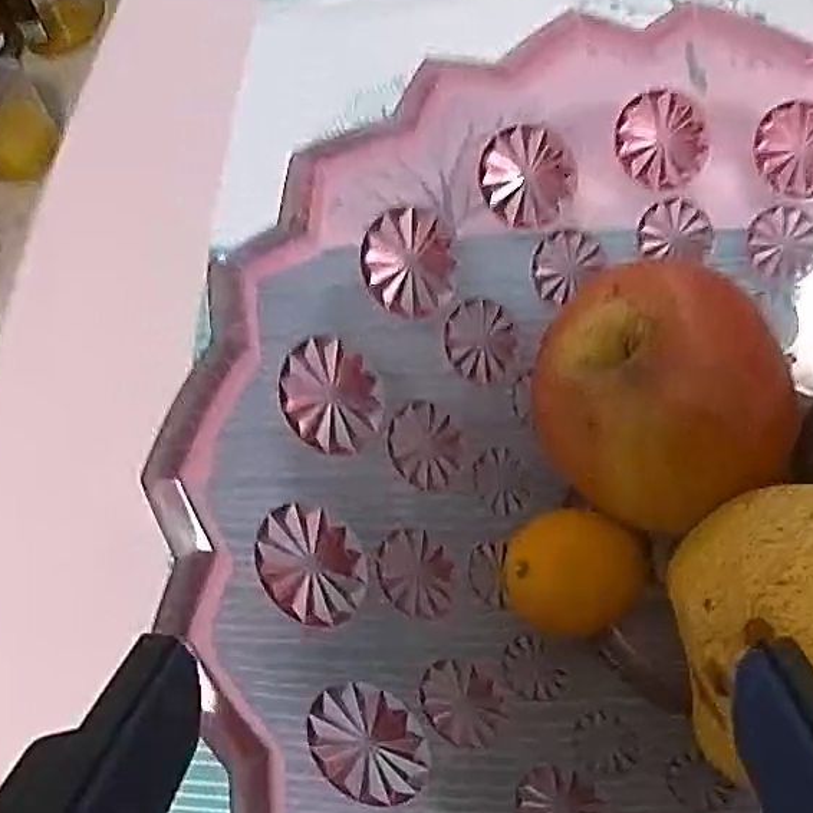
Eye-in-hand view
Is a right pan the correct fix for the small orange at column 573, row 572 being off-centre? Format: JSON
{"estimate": "yes"}
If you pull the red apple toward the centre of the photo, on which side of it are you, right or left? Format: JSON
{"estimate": "left"}
